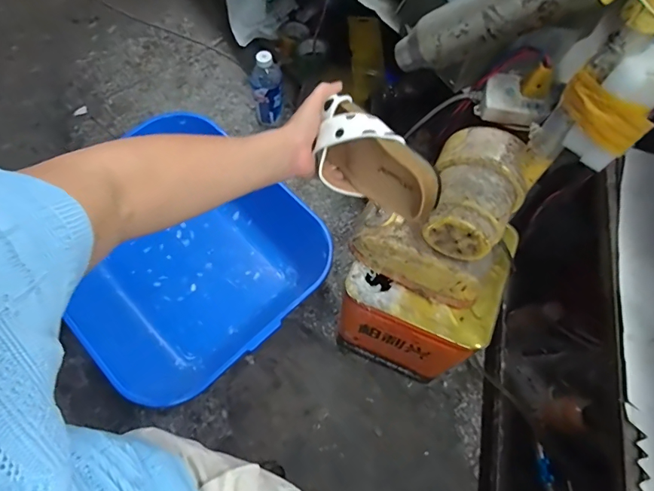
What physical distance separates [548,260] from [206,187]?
0.743 metres

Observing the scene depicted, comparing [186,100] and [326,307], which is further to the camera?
[186,100]

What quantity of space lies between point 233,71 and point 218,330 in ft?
2.775

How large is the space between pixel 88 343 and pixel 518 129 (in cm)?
94.3

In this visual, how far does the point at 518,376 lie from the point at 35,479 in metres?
0.902

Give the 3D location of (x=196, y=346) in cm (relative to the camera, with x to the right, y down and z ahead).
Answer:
(-29.9, 23.0, 97.3)

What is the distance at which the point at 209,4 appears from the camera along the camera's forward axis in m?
1.556

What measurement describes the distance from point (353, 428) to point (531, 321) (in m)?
0.423

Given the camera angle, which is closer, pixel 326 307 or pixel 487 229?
pixel 487 229

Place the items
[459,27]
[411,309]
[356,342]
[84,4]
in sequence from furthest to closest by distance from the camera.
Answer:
[84,4] → [356,342] → [411,309] → [459,27]

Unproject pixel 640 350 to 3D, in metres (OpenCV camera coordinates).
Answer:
(0.368, 0.123, 0.499)

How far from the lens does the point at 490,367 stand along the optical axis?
0.894 metres

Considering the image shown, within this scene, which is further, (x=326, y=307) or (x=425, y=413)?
(x=326, y=307)

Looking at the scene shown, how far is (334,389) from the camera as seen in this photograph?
37.11 inches

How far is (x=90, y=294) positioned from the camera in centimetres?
98.9

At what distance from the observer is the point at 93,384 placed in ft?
3.186

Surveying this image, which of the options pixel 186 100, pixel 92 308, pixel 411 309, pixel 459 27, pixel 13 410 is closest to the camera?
pixel 13 410

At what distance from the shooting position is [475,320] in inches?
25.98

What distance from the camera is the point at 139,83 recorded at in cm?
132.1

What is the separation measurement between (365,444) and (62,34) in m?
1.544

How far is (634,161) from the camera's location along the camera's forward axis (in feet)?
1.983

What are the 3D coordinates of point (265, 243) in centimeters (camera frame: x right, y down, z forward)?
(-15.6, -0.5, 107.8)

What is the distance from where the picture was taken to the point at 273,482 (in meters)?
0.434
